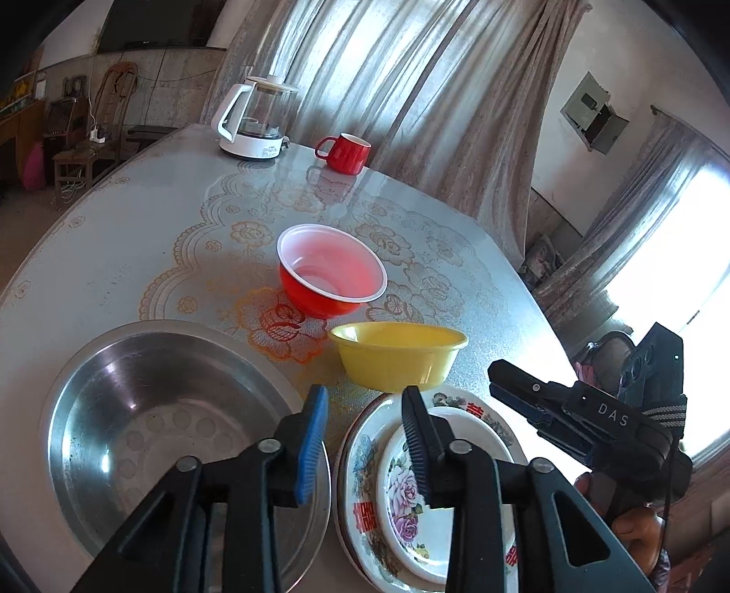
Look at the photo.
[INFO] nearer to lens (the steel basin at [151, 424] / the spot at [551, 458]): the steel basin at [151, 424]
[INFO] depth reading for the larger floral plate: 165 millimeters
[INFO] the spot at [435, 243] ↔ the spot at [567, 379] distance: 414 millimeters
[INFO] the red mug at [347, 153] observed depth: 562 millimeters
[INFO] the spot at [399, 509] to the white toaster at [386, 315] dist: not found
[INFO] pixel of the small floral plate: [411, 507]
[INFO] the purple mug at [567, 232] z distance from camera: can't see any purple mug
